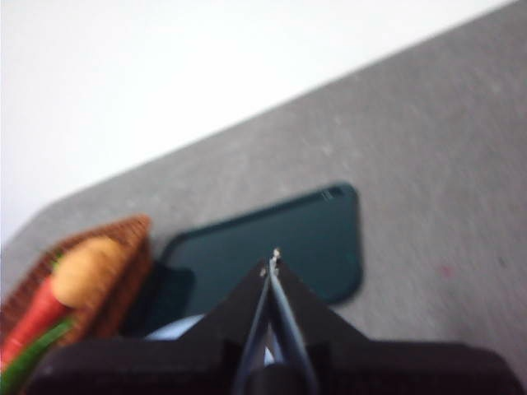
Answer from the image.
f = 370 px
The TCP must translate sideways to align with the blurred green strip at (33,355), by 25 cm left.
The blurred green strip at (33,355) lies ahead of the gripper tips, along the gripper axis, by 20 cm.
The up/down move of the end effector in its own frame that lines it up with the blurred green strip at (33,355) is 22 cm down.
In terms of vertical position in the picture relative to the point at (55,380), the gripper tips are further up.
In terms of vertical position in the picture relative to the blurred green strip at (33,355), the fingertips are further up.
